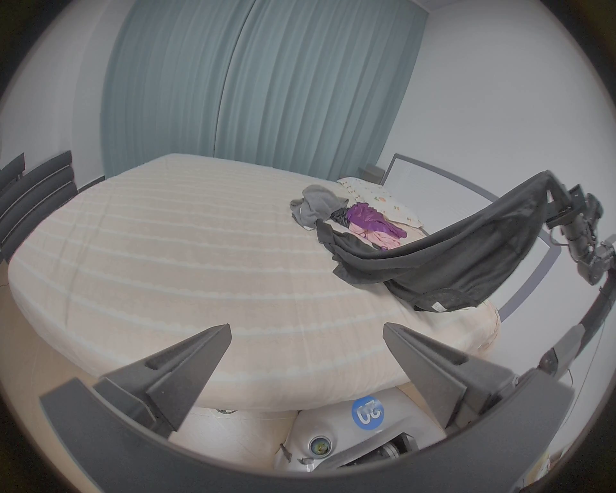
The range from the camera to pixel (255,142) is 139.3 centimeters.
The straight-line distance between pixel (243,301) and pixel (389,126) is 205.0 centimeters.
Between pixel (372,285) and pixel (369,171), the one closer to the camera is pixel (372,285).
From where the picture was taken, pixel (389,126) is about 143.2 centimeters away.
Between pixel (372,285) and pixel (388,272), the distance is 8.5 centimeters.
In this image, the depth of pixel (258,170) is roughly 111.2 centimeters.
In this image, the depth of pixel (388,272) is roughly 38.2 centimeters.
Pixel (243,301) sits 30.7 centimeters from the camera.
